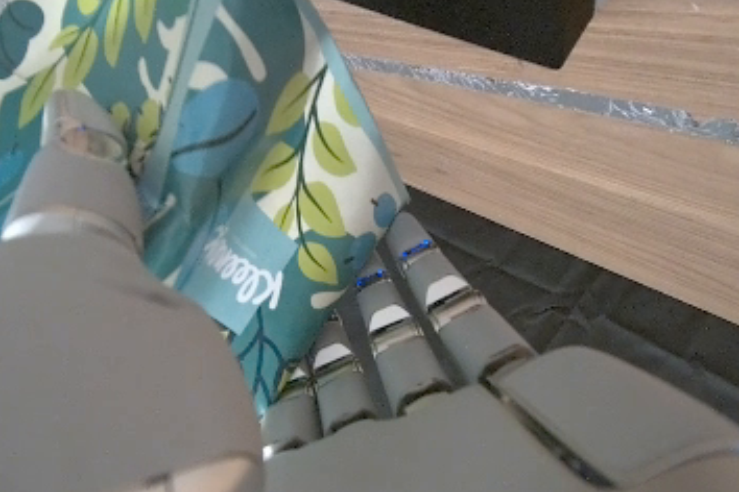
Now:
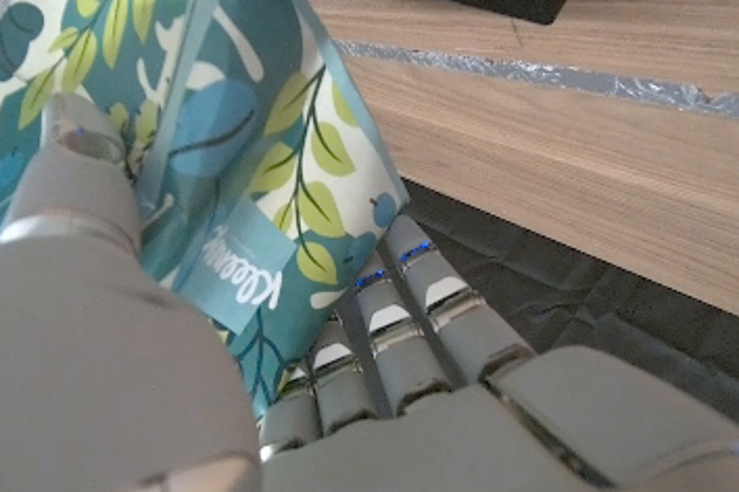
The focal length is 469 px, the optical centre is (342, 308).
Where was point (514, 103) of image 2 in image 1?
[513, 118]
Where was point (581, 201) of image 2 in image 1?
[576, 209]
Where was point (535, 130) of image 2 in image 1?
[533, 143]
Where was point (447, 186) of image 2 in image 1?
[445, 191]
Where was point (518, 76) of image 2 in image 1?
[518, 94]
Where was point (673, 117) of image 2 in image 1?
[663, 138]
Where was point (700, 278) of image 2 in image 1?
[688, 283]
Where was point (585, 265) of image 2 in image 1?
[578, 269]
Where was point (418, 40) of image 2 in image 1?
[421, 57]
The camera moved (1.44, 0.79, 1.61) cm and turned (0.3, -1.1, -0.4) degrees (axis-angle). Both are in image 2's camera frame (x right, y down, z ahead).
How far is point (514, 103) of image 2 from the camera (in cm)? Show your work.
Match in image 1: (513, 118)
Lens distortion: small, but non-square pixels can throw off triangulation
Depth by eye ≈ 37.2 cm
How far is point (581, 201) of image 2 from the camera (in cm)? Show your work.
Match in image 1: (576, 209)
Lens distortion: small, but non-square pixels can throw off triangulation
Depth by eye ≈ 43.9 cm
